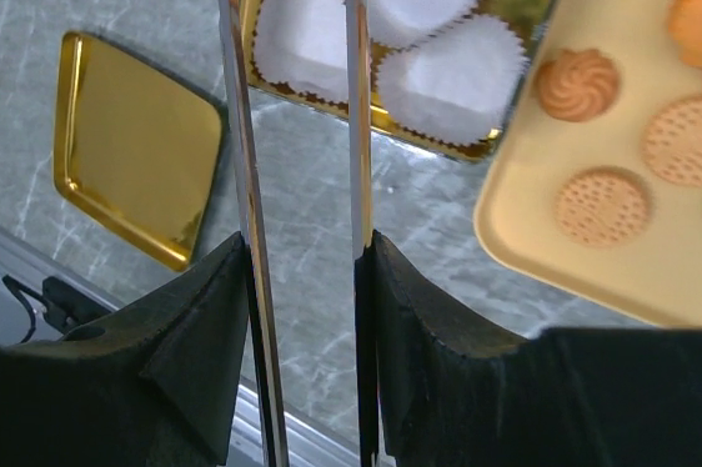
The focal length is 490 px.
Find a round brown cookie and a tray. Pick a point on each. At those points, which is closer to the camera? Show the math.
Round brown cookie: pixel (681, 141), depth ≈ 25.7 cm
Tray: pixel (658, 277), depth ≈ 29.4 cm
Compare the depths: 25.7 < 29.4
Closer to the camera: round brown cookie
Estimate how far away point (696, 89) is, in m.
0.255
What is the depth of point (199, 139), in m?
0.406
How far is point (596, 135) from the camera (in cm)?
28.3
